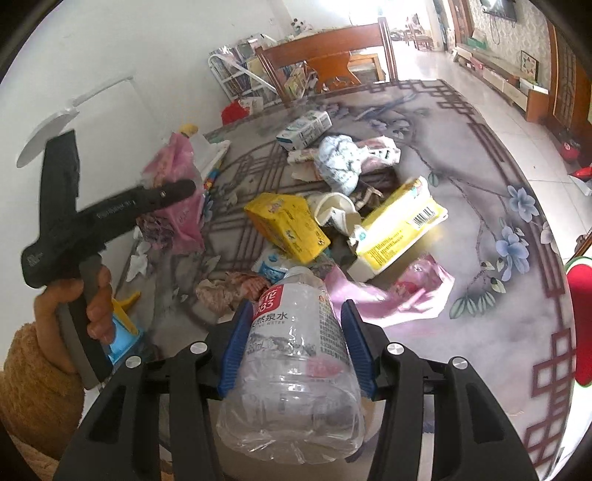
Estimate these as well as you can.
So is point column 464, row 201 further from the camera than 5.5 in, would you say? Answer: yes
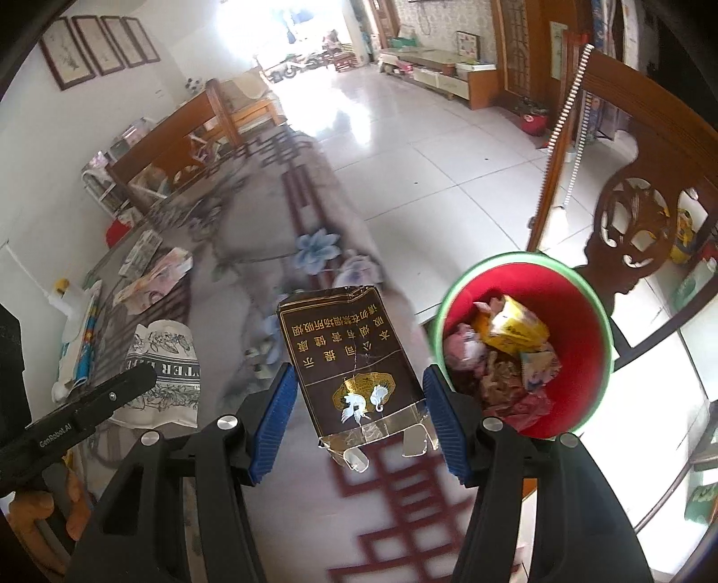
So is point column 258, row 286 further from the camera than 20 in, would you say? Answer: no
